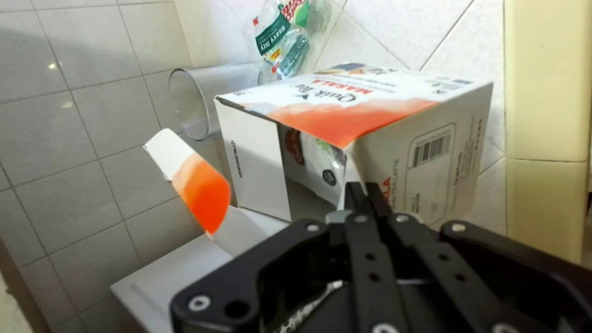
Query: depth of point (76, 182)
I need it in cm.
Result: It's 52.6cm away.
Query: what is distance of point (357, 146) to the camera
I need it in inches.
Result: Close to 6.1in.
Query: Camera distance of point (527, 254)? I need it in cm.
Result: About 10.6cm.
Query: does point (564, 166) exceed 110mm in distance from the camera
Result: Yes.
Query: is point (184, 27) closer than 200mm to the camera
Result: No.
